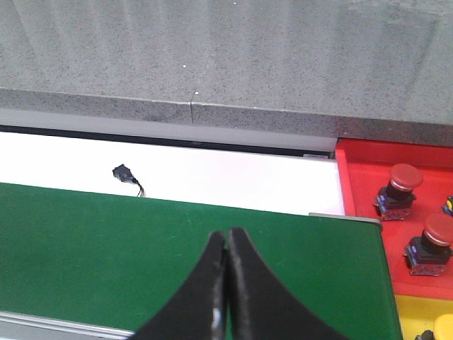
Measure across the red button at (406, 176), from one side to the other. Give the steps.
Real span ≈ 3.3 cm
Edges: (406, 163), (406, 188)
Apparent span = 188 - 163 = 25 px
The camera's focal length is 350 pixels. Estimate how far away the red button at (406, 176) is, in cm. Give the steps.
Depth = focal length × real span / apparent span = 350 × 3.3 / 25 = 46.2 cm
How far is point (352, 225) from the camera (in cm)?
38.4
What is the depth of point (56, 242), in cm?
36.9
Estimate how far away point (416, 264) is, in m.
0.401
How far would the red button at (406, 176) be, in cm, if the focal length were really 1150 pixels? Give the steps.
Depth = focal length × real span / apparent span = 1150 × 3.3 / 25 = 151.8 cm
